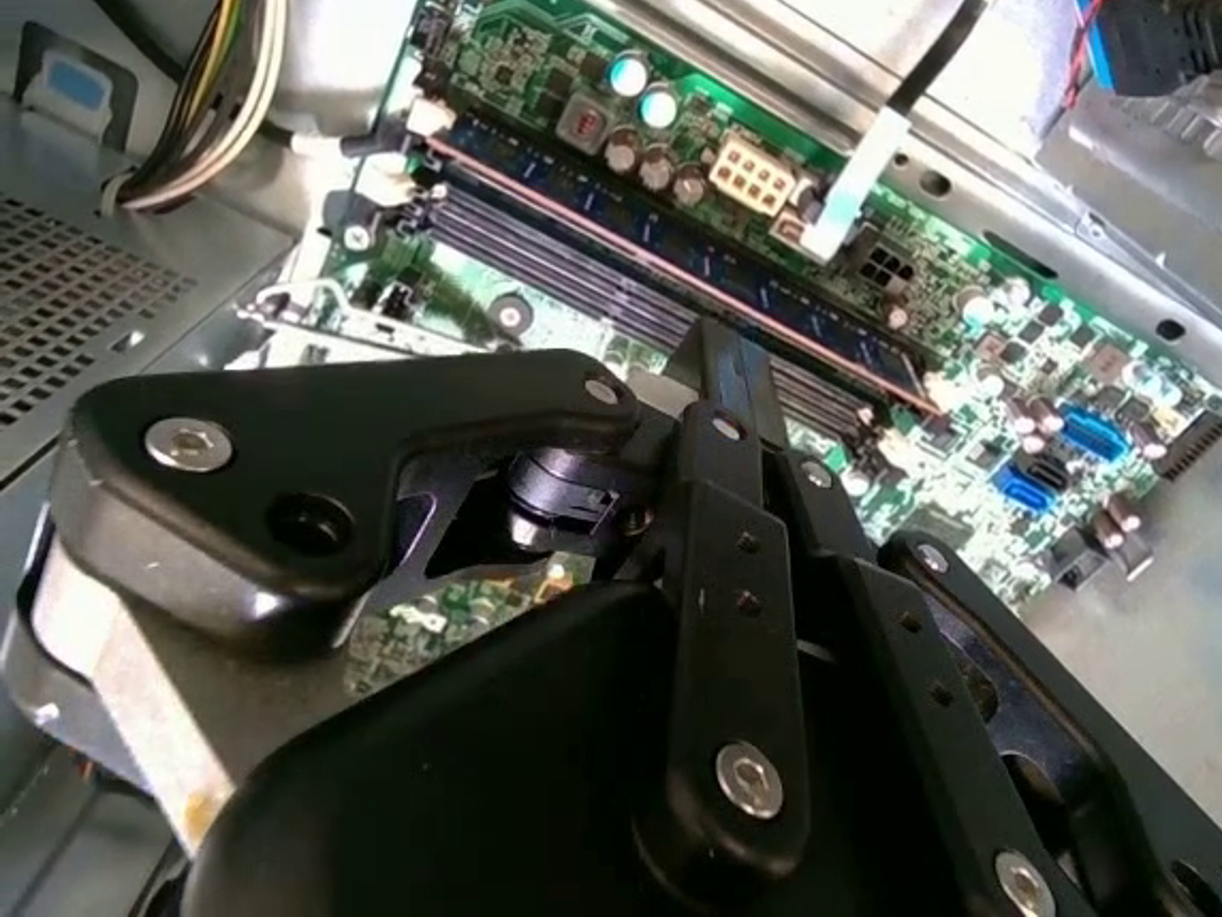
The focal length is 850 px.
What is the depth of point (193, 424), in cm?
7.2
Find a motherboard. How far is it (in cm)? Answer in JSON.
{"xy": [601, 199], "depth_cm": 19.6}
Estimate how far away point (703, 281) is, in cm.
19.4
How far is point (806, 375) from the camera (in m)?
0.233
